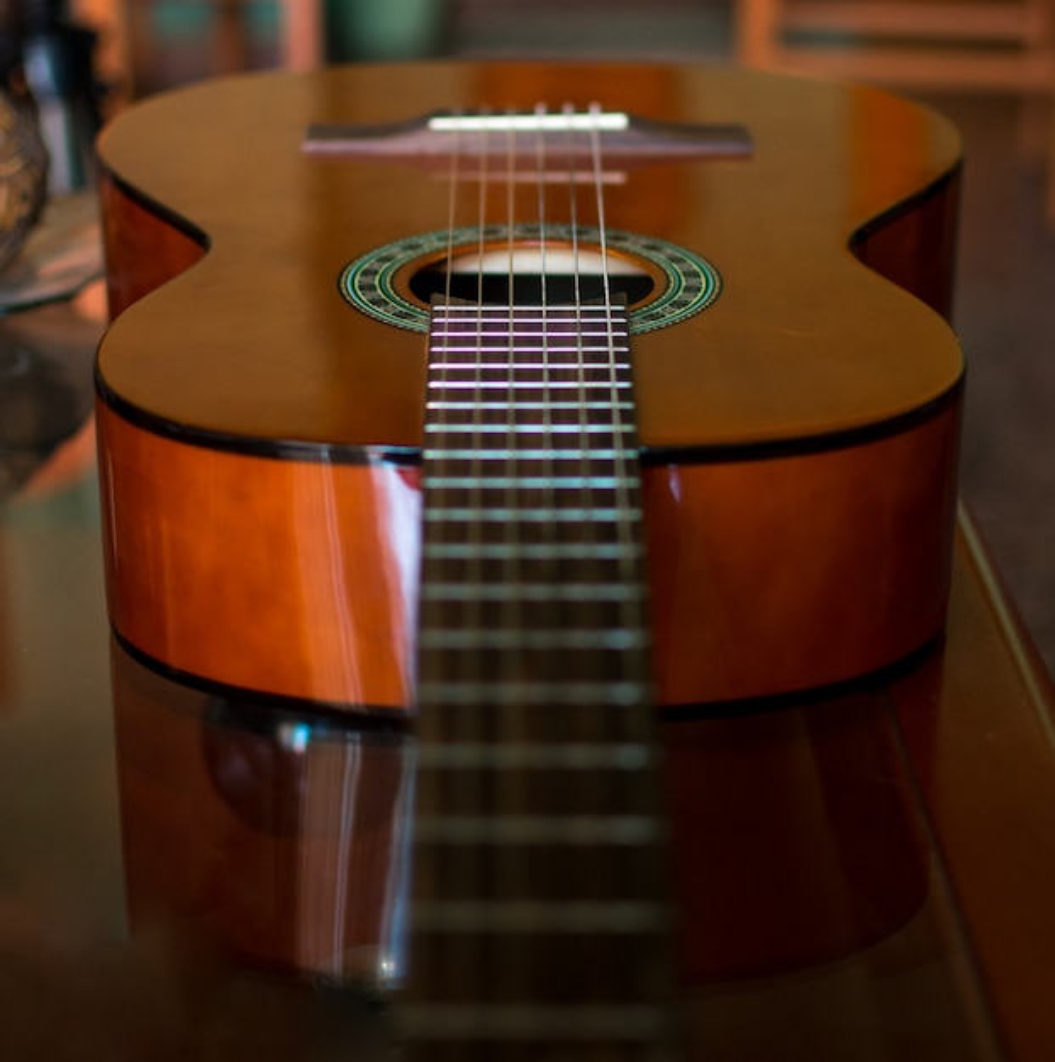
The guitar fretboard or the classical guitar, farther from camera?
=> classical guitar
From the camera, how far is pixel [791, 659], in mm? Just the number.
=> 786
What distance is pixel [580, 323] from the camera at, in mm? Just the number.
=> 847
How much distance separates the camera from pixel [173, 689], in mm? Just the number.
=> 817
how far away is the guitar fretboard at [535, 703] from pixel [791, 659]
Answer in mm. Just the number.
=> 148
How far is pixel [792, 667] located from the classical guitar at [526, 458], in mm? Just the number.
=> 105
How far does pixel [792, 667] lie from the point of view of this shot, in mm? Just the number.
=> 787
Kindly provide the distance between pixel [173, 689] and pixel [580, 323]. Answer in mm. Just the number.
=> 175
